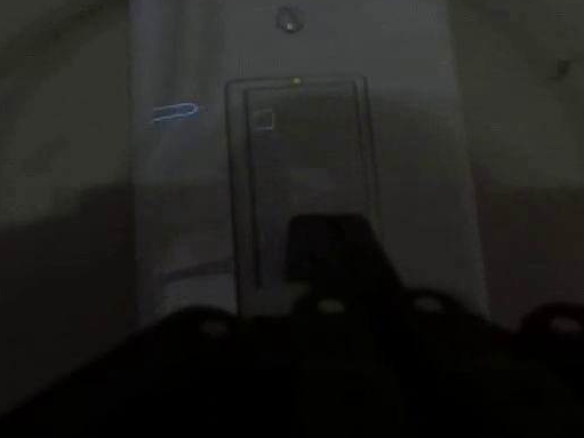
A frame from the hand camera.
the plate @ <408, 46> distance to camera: 215 mm
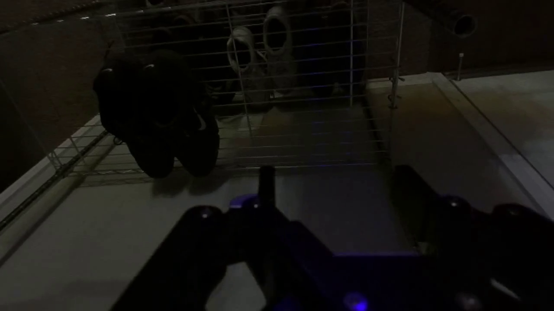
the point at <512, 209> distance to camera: 116 mm
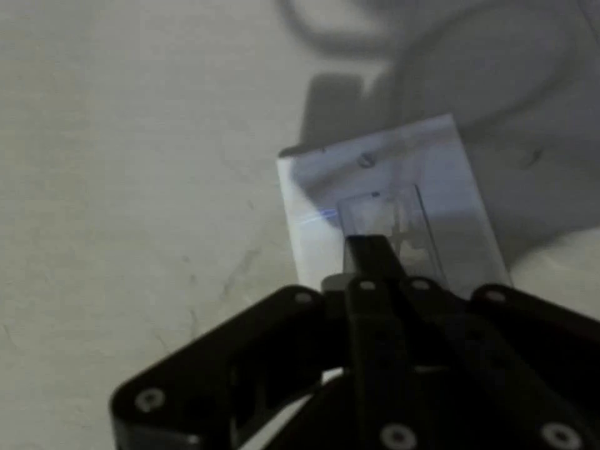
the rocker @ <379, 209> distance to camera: 199 mm
